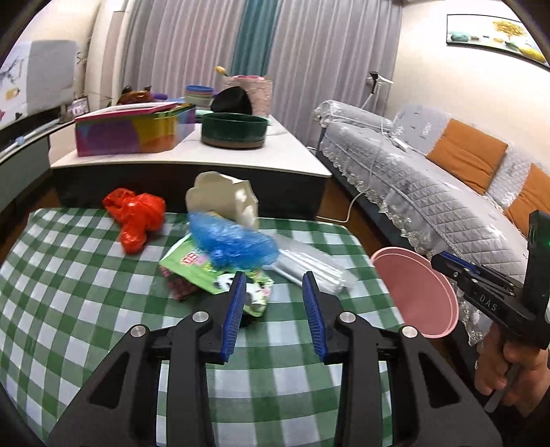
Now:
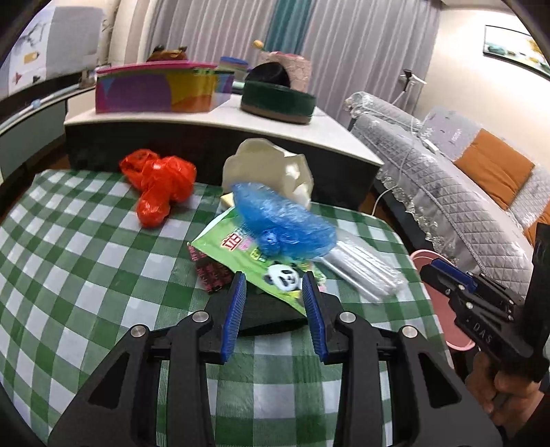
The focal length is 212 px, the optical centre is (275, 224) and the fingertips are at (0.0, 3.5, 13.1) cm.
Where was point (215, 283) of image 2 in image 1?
[182, 292]
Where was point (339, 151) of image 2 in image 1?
[286, 170]
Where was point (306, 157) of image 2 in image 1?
[250, 182]
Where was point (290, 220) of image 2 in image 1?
[231, 238]
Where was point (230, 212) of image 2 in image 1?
[190, 236]
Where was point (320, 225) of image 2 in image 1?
[259, 238]
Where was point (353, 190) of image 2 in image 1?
[306, 202]
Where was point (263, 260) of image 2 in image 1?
[214, 271]
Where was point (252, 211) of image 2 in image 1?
[202, 234]
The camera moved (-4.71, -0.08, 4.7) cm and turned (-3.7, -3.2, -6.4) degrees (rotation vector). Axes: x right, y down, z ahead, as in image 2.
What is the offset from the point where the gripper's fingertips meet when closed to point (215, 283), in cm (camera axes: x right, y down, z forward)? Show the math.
Same point in image 1: (182, 292)
Lens distortion: too large to triangulate
Depth by eye ≈ 18.5 cm
Right of the camera ≈ -5.5 cm
Down from the camera ≈ 5.4 cm
Offset = (right, down, depth) - fingertips = (-5.5, 5.4, 18.5) - (0.0, 3.5, 13.1) = (-5.5, 1.9, 5.4) cm
Between the fingers? no
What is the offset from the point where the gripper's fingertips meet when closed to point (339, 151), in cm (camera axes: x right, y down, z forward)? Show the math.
Same point in image 1: (286, 170)
Lens distortion: too large to triangulate
Depth by eye ≈ 29.0 cm
Right of the camera ≈ 9.4 cm
Down from the camera ≈ -10.7 cm
Offset = (right, down, depth) - fingertips = (9.4, -10.7, 29.0) - (0.0, 3.5, 13.1) = (9.4, -14.2, 15.9) cm
Between the fingers? no
